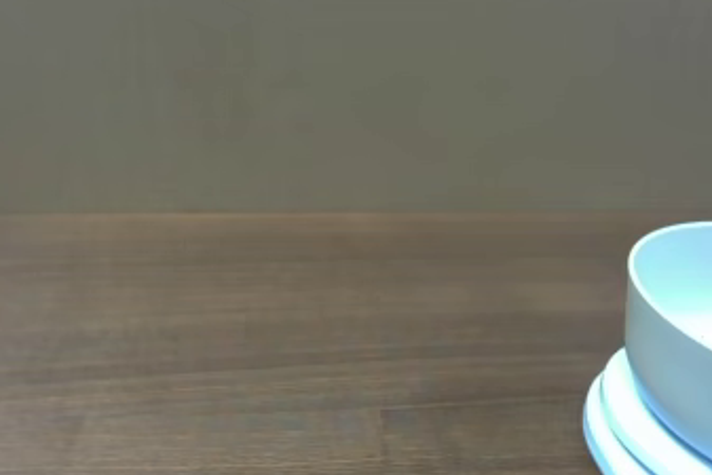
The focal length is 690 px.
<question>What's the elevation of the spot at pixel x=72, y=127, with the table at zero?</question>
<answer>7.6 cm</answer>
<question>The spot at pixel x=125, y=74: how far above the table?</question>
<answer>11.9 cm</answer>
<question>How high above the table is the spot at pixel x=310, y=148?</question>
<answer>5.8 cm</answer>
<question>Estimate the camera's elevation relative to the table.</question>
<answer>24.8 cm</answer>
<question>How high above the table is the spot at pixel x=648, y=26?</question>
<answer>16.4 cm</answer>
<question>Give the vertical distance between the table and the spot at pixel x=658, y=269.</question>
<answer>8.8 cm</answer>
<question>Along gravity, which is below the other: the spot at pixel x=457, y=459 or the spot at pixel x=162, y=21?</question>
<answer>the spot at pixel x=457, y=459</answer>
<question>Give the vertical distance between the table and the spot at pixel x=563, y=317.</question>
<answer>0.0 cm</answer>
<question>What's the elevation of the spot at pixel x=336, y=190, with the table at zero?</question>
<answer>1.9 cm</answer>
